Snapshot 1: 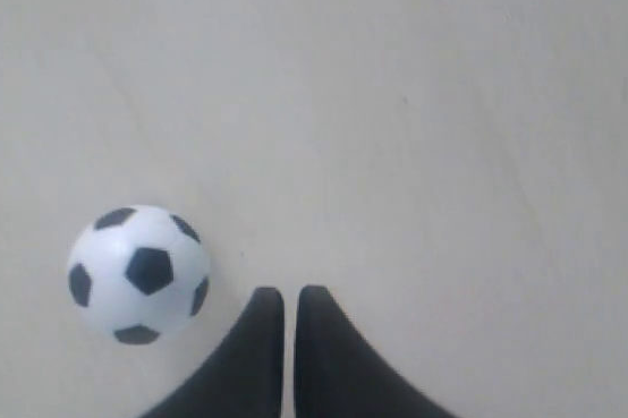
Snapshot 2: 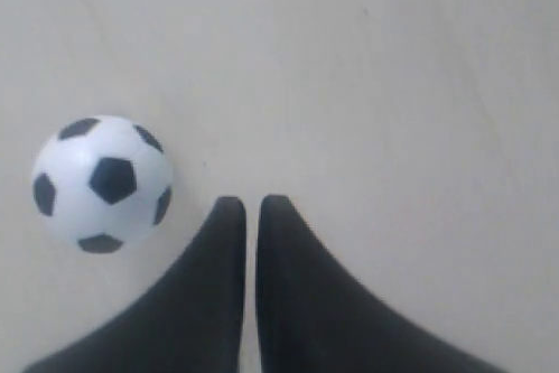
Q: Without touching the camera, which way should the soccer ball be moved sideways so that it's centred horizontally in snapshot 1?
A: right
